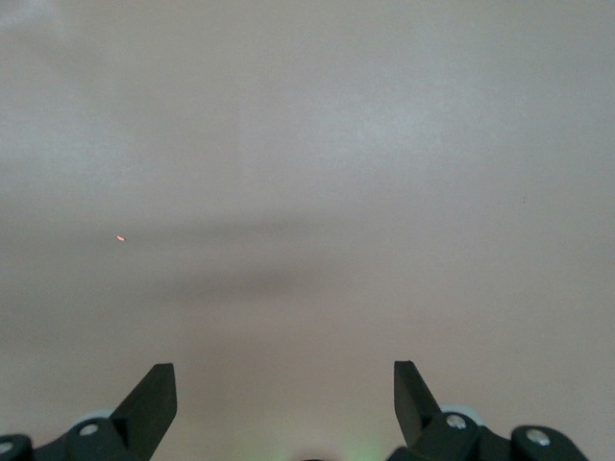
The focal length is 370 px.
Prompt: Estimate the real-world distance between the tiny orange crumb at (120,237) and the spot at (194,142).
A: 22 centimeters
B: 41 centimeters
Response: A

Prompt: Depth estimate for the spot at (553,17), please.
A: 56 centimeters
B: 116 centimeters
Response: A

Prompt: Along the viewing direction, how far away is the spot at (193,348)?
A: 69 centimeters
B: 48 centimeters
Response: A

